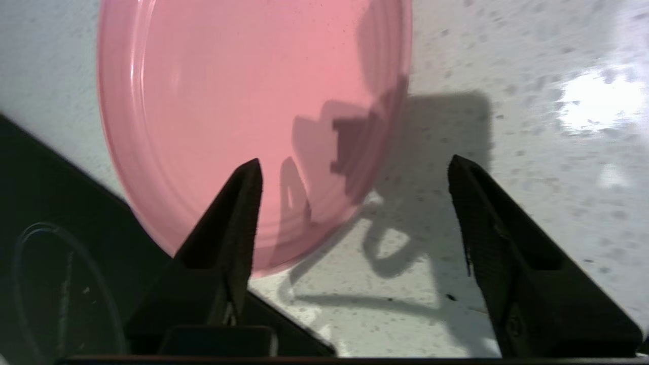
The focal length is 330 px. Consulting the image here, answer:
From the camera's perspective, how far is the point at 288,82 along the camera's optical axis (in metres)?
0.168

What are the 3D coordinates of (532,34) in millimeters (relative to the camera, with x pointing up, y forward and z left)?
(58, 125, -79)

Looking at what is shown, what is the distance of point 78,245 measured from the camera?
30.2 cm

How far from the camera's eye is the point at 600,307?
0.066 meters

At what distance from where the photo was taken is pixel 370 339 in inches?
6.99

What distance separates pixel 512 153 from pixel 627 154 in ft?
0.120

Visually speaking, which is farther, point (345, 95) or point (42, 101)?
point (42, 101)

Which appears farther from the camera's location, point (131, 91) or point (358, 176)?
point (131, 91)

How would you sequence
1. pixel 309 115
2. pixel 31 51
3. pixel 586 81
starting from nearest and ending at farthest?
1. pixel 586 81
2. pixel 309 115
3. pixel 31 51

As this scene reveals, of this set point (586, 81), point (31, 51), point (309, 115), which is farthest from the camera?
point (31, 51)

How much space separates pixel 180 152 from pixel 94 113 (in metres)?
0.117

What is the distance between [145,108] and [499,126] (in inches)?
8.21

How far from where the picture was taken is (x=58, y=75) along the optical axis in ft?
0.941

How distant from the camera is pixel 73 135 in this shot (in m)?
0.288

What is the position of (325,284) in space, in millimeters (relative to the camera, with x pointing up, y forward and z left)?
(-54, 185, 0)

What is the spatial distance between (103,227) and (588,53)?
337 mm

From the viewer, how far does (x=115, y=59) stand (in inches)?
8.08

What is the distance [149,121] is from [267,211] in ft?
0.345

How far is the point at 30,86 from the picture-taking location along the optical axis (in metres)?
0.311

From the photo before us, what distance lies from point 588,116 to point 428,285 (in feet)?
0.312

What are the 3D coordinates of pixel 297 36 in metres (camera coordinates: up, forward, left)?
(0.073, 0.160, 0.014)

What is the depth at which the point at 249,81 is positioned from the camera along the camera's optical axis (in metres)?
0.179
